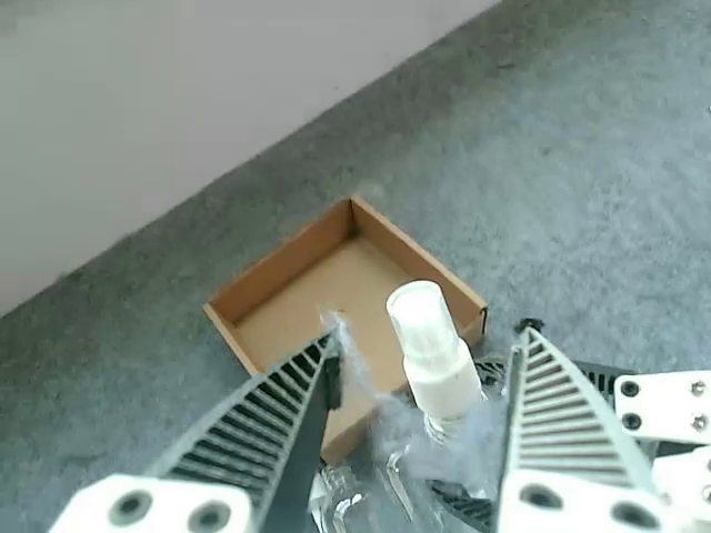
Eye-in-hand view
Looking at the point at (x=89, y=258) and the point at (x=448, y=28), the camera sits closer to the point at (x=89, y=258).
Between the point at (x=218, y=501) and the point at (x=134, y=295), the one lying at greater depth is the point at (x=134, y=295).
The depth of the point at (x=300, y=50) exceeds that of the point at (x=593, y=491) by 42 cm.
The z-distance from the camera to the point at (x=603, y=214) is 41 cm.
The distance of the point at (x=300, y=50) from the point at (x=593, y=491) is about 49 cm.
